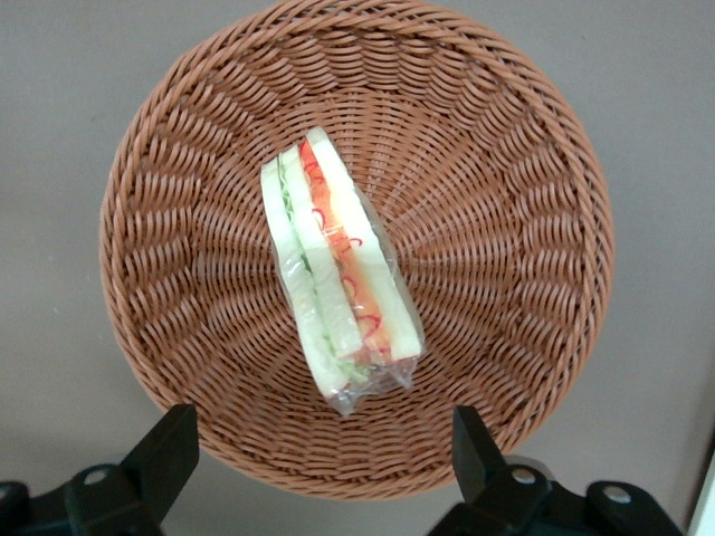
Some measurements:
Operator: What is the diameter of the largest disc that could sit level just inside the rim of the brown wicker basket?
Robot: About 27.5cm.
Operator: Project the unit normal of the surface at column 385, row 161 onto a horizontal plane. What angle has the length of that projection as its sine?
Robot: About 2°.
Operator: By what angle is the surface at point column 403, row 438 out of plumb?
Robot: About 34°.
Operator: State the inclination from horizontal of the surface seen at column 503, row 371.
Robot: About 62°.
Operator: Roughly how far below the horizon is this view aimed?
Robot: About 80°.
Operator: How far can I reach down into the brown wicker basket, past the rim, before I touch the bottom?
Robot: About 4.5cm.
